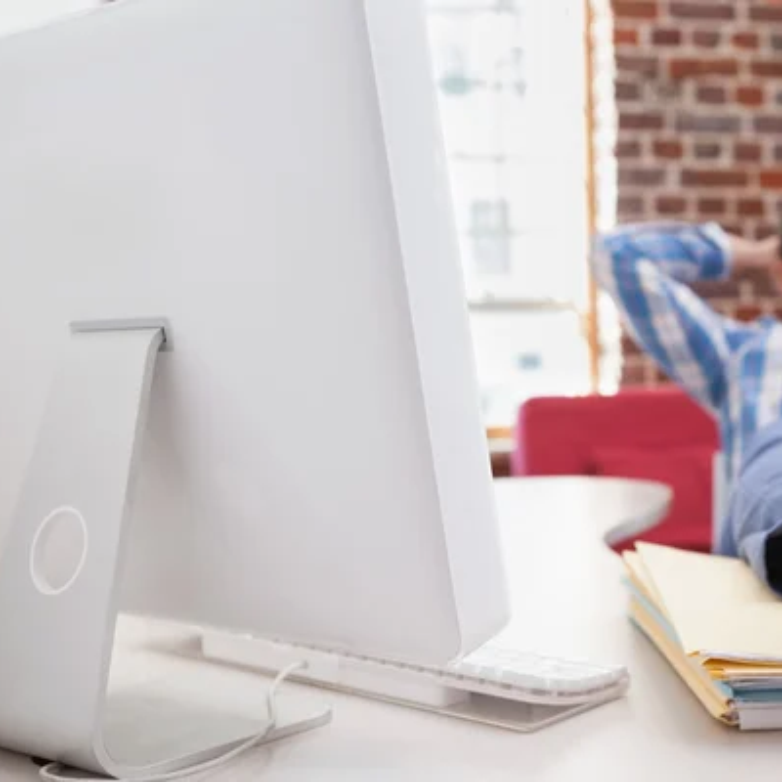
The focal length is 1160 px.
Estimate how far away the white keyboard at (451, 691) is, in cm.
74.2
